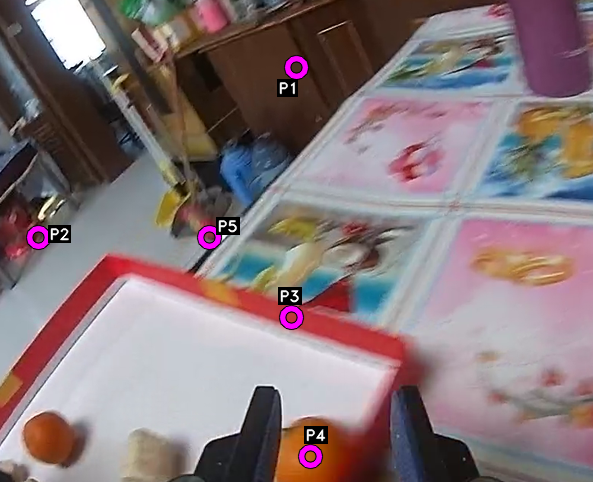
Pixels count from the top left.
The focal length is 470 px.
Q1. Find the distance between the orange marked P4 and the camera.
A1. 16 centimetres

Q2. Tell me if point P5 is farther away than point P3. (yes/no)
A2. yes

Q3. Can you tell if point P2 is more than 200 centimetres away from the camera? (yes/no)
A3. yes

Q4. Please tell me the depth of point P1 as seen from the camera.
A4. 145 centimetres

